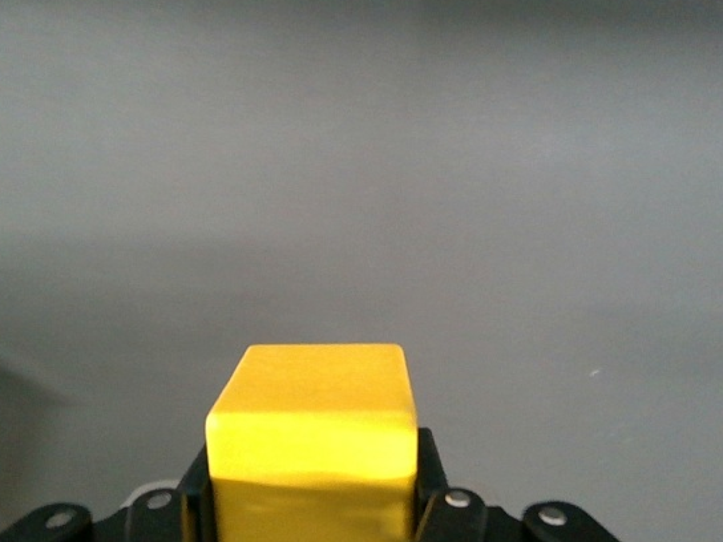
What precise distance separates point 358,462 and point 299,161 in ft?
1.269

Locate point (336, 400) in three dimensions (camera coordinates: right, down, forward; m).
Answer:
(-0.006, 0.031, 0.124)

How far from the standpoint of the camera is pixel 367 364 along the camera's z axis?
5.87 inches

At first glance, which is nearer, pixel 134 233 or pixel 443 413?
pixel 134 233

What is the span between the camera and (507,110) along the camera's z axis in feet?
1.488

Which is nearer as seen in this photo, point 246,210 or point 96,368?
point 246,210

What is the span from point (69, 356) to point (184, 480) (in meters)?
0.489

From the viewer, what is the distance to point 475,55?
443 millimetres

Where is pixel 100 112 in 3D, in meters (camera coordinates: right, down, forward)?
(-0.241, -0.147, 0.467)

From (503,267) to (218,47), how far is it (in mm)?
326

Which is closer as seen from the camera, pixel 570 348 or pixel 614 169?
pixel 614 169

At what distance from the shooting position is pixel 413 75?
17.66 inches

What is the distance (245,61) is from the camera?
1.479 ft

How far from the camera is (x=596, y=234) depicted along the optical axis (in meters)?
0.479

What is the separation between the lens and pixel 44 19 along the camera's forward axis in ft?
1.468

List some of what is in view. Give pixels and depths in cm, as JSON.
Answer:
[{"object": "yellow cube", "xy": [310, 476], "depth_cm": 11.8}]

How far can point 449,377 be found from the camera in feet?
1.714

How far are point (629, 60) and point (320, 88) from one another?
10.31 inches
